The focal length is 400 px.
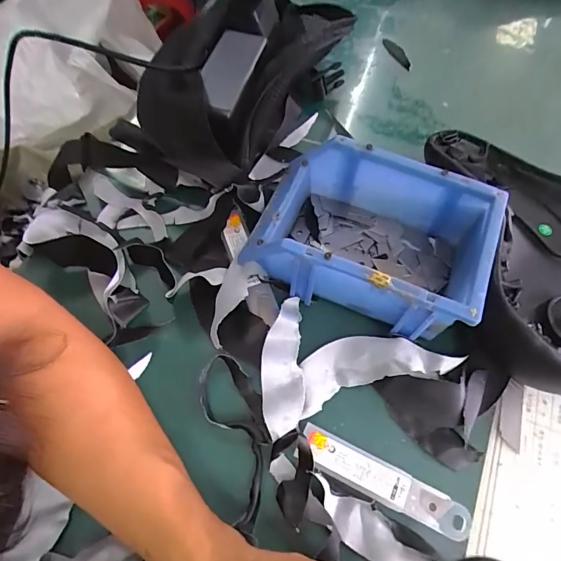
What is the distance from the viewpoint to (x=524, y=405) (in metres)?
0.310

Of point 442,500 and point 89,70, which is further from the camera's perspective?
point 89,70

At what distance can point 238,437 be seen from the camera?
0.954ft

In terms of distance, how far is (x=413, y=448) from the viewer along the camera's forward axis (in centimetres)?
29.4

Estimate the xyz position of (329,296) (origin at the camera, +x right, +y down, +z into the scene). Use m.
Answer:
(0.041, 0.013, 0.333)

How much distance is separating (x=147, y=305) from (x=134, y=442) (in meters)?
0.124

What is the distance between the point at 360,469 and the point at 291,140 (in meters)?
0.323

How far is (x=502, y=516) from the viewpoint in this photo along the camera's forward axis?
10.91 inches

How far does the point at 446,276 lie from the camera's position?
1.170ft

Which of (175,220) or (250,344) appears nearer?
(250,344)

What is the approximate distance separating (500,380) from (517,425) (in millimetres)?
34

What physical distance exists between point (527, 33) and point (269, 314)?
22.29 inches

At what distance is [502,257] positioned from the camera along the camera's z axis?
0.974 ft

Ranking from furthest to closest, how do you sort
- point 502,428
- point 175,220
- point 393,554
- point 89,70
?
1. point 89,70
2. point 175,220
3. point 502,428
4. point 393,554

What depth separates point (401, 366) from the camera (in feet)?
0.998

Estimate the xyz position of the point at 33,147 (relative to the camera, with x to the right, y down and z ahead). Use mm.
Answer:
(-529, -285, 859)

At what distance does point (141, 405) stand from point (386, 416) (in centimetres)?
17.8

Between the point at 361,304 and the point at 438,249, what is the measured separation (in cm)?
10.0

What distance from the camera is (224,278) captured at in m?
0.346

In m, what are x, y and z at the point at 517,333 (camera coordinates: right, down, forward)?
(0.163, 0.036, 0.276)

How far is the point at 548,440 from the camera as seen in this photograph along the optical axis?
0.985ft

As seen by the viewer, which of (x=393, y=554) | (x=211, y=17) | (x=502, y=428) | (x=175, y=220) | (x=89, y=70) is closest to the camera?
(x=393, y=554)

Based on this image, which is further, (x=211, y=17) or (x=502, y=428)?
(x=211, y=17)
